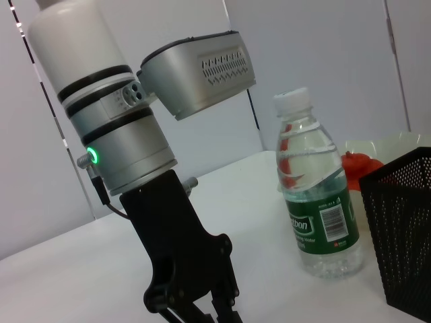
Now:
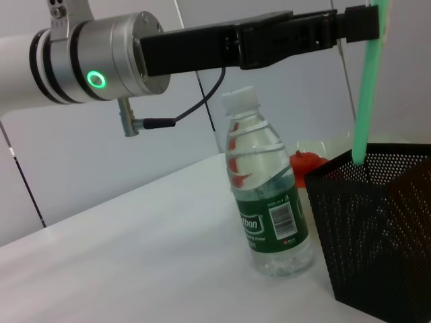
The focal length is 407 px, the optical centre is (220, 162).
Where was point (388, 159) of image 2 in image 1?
out of view
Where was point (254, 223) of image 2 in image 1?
[304, 224]
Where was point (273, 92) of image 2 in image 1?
[320, 91]
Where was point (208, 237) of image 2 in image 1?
[254, 235]
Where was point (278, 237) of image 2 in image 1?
[328, 239]
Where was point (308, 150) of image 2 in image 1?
[358, 151]
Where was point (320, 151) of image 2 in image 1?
[370, 151]
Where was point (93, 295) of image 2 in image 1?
[144, 286]
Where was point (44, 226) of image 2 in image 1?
[94, 218]
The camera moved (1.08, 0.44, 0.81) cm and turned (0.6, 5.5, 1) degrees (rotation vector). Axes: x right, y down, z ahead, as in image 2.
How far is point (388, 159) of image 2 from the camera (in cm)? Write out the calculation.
Match in image 1: out of view, so can't triangulate
Depth by eye ≈ 32.5 cm
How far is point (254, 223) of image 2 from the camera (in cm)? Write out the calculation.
Match in image 1: (304, 224)
Lens distortion: small
Without the rotation = (304, 224) rotated by (-0.6, -5.5, -1) degrees = (265, 226)
Disparity in x = 265 - 254 = 11 px
Pixels from centre = 265 - 220 = 45 px
Depth = (focal length * move right - pixels from centre * move ahead) / disparity = (407 * 1.08 - 45 * 0.81) / 11 = (439.56 - 36.45) / 11 = 403.11 / 11 = 36.6 cm
